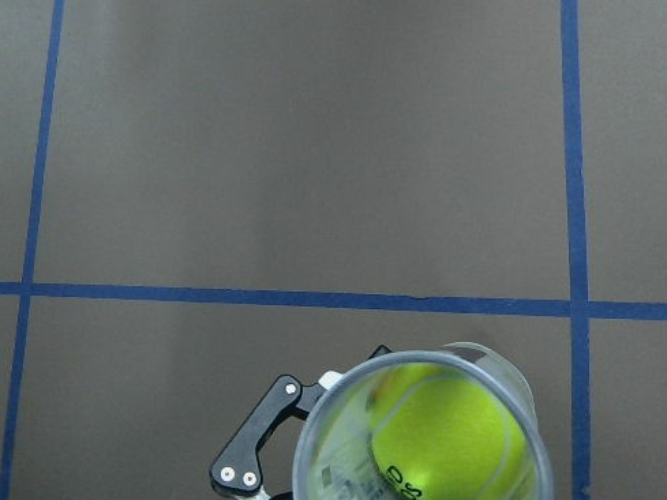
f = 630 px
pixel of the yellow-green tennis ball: x=452, y=436
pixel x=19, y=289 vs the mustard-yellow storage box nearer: can't see any mustard-yellow storage box
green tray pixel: no green tray in view
